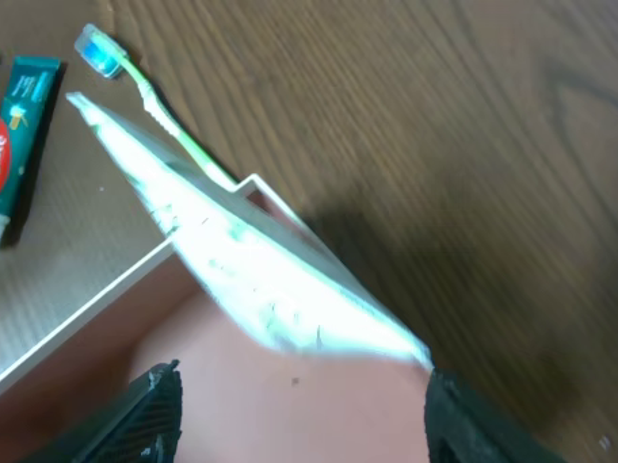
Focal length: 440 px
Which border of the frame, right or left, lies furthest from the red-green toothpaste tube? right
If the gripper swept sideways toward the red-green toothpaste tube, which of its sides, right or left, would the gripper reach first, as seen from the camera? right
